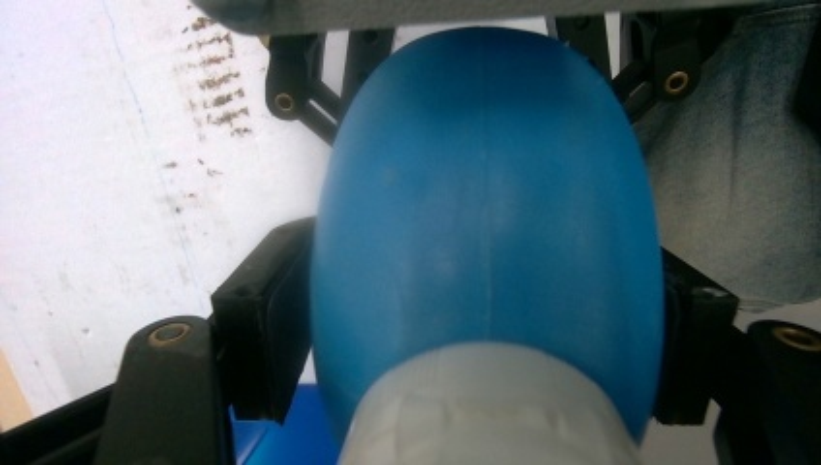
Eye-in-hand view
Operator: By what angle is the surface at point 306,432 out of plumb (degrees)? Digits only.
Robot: 2
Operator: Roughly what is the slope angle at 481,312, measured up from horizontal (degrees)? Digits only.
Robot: 23
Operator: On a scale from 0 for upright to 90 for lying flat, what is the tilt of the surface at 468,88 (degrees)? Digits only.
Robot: 49
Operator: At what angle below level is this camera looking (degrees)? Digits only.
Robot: 70
